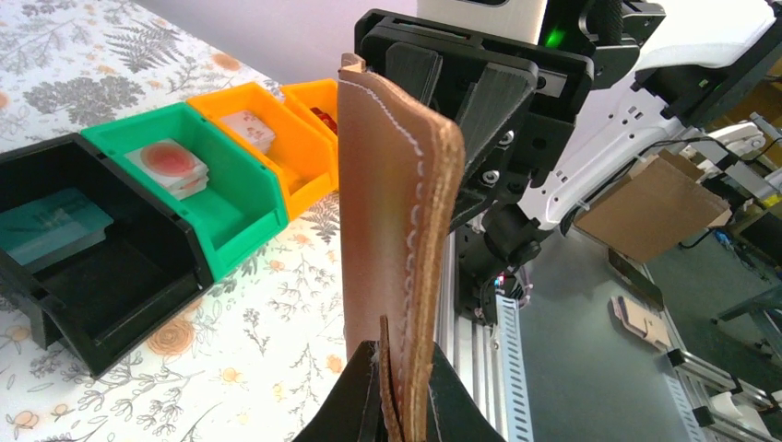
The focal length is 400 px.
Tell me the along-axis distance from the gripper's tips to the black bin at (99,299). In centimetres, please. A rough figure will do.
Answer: 21 centimetres
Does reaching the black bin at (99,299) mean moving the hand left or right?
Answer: Left
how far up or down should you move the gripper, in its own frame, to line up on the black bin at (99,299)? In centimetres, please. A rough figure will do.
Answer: Down by 14 centimetres
